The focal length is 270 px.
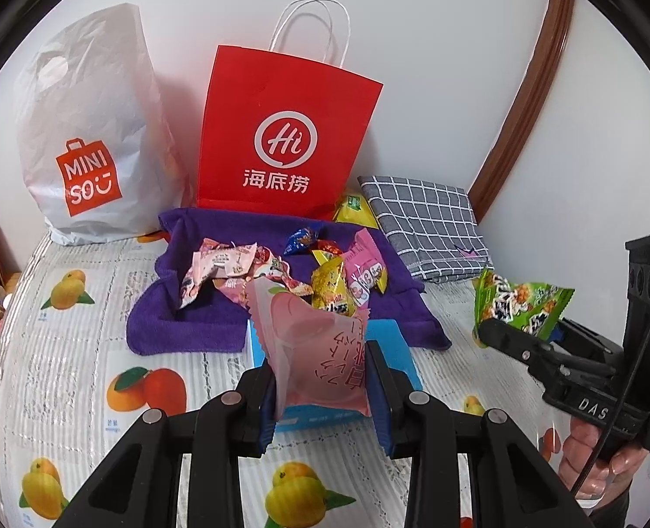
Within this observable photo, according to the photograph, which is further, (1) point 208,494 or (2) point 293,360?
(2) point 293,360

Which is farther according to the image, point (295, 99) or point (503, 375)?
point (503, 375)

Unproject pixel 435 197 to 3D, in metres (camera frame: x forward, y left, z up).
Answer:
(0.570, -0.255, 0.156)

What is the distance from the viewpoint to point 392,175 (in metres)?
0.56

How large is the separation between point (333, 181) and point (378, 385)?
360mm

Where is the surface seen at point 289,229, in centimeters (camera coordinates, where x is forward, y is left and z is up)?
(41.0, 5.5, 5.4)

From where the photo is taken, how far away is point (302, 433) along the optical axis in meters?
0.21

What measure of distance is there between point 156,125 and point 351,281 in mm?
322

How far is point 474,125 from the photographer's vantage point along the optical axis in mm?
527

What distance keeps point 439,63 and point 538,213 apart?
438 mm

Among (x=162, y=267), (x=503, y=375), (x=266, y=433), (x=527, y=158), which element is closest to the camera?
(x=266, y=433)

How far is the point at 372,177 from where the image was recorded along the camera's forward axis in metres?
0.51

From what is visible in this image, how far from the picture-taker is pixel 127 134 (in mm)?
213

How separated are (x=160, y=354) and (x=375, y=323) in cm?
22.2

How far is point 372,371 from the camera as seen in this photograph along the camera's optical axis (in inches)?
3.57

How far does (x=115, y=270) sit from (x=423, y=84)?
620mm

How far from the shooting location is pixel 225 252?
0.28 metres

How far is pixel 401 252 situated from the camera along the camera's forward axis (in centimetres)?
43.5

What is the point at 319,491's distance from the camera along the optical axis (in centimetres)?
16.7

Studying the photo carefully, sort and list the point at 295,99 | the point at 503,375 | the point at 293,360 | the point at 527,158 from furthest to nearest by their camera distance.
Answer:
the point at 527,158, the point at 503,375, the point at 295,99, the point at 293,360

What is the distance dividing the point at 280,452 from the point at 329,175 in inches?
14.22

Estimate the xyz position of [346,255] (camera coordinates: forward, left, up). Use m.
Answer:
(0.336, -0.028, 0.011)

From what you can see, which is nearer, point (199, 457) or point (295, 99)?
point (199, 457)
